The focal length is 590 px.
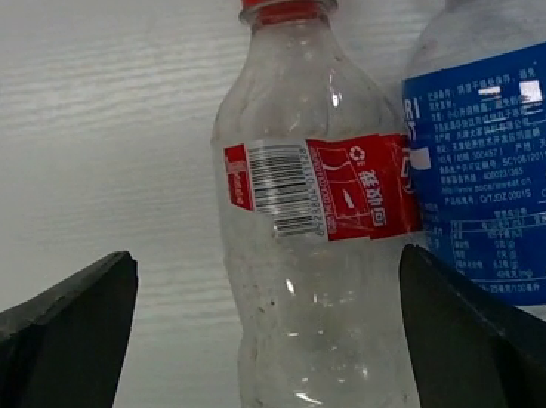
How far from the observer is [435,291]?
0.379 feet

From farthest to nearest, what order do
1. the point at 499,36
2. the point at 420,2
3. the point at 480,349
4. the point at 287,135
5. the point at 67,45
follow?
the point at 67,45, the point at 420,2, the point at 287,135, the point at 499,36, the point at 480,349

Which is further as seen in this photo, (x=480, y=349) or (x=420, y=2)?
(x=420, y=2)

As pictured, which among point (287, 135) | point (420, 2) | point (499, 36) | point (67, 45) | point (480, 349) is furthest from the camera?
point (67, 45)

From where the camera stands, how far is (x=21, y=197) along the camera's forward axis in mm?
241

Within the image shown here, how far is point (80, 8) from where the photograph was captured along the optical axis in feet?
0.734

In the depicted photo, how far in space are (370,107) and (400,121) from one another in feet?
0.045

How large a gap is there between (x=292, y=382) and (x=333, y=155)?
6.7 cm

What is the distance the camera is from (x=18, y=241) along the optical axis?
0.802 feet

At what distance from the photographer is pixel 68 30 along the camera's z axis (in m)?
0.226

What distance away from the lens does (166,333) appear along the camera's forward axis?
241mm

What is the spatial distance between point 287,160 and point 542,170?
66mm

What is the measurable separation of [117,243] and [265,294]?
0.301ft

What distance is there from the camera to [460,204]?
0.509ft

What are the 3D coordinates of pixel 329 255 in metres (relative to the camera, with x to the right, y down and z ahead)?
(0.016, 0.014, 0.165)

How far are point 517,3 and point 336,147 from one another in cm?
6.2

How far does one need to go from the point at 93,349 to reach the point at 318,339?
70mm

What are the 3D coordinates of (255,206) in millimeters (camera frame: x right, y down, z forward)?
(-5, 1, 165)

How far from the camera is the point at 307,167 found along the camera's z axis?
16.5 cm

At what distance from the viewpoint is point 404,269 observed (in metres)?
0.145

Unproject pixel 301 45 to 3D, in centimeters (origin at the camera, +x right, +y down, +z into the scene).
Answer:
(0.9, -5.1, 18.6)

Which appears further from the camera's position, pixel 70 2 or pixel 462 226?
pixel 70 2

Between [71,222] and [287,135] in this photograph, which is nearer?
[287,135]
